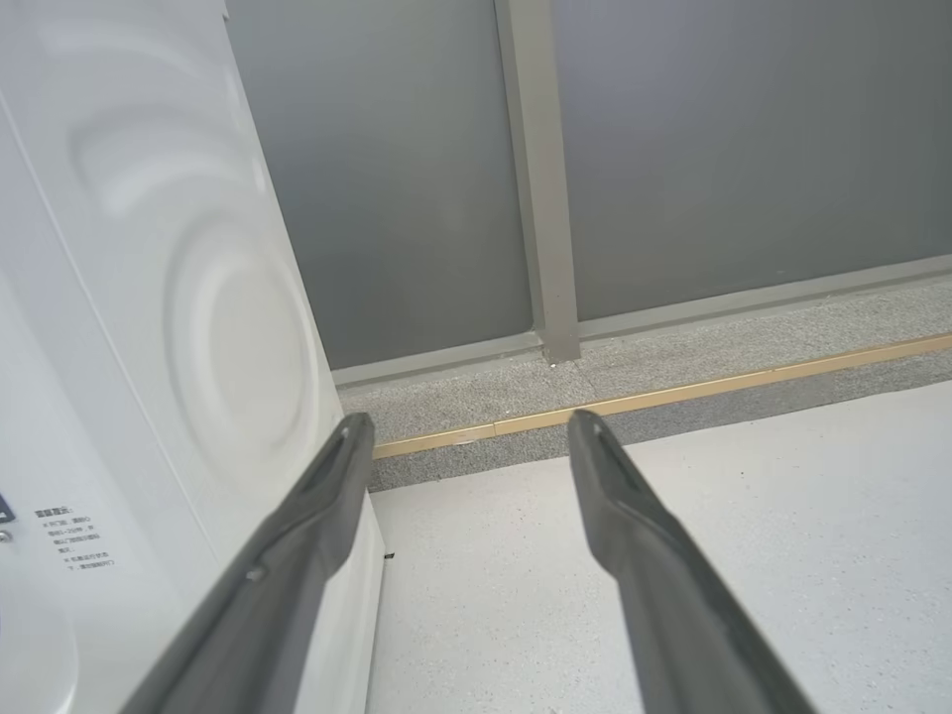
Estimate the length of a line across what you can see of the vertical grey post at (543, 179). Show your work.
Physical size ≈ 11.3 cm
Endpoints: (516, 182), (565, 177)
Size in the image = √((565 − 516)² + (182 − 177)²) = 49 px
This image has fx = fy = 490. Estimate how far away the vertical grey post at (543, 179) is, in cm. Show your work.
Depth = focal length × physical size ÷ size in the image = 490 × 11.3 ÷ 49 = 113.0 cm
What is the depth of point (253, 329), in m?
0.524
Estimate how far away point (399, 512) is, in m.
1.031
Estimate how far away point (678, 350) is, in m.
1.241
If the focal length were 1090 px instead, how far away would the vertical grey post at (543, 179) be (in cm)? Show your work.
Depth = focal length × physical size ÷ size in the image = 1090 × 11.3 ÷ 49 = 251.4 cm
